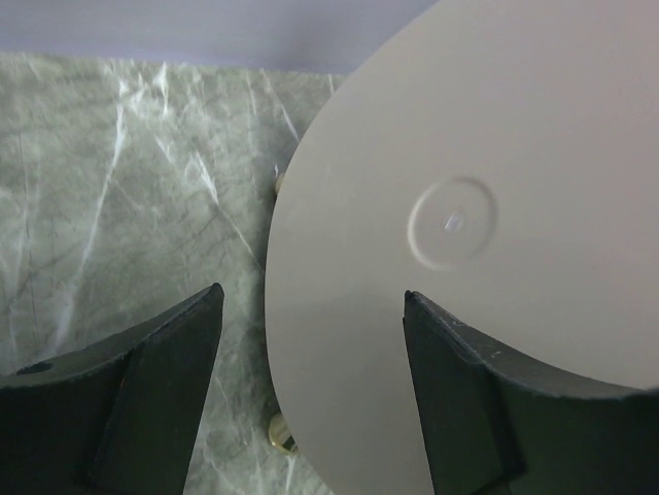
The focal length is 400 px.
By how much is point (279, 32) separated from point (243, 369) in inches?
9.03

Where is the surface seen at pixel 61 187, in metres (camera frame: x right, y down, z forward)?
(-0.120, -0.028, 0.179)

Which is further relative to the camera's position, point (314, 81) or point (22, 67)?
point (314, 81)

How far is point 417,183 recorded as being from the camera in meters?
0.180

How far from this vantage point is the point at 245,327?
0.233 metres

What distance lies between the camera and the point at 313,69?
1.162 ft

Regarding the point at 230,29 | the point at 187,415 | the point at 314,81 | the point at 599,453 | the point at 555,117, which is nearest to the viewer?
the point at 599,453

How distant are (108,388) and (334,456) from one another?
0.135m

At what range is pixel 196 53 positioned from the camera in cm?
25.4

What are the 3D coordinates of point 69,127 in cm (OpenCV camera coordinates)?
(-12.2, -5.8, 18.8)

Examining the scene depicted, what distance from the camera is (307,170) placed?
0.232 m

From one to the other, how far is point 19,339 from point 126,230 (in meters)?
0.064

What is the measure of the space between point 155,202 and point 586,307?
19.8cm

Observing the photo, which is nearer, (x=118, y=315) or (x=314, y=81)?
(x=118, y=315)

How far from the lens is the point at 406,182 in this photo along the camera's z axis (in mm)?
184

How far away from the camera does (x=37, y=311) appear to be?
0.160 metres

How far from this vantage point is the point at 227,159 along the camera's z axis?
25.6 cm

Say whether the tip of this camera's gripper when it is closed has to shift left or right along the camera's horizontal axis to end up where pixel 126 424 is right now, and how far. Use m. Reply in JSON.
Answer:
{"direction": "left", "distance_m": 0.035}

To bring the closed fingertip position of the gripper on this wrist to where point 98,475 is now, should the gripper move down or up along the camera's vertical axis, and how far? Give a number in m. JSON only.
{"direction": "down", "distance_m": 0.024}

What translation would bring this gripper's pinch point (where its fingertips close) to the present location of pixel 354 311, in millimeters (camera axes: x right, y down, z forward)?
(19, 13, 50)

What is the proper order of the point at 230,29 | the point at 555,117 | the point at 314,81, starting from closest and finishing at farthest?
the point at 555,117
the point at 230,29
the point at 314,81

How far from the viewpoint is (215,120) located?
0.257 m

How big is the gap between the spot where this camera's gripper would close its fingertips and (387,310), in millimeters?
52

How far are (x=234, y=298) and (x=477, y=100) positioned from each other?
0.161 meters

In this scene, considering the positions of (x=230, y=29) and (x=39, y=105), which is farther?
(x=230, y=29)

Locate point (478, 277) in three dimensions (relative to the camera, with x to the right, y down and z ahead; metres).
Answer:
(0.060, 0.011, 0.160)

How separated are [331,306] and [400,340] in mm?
43
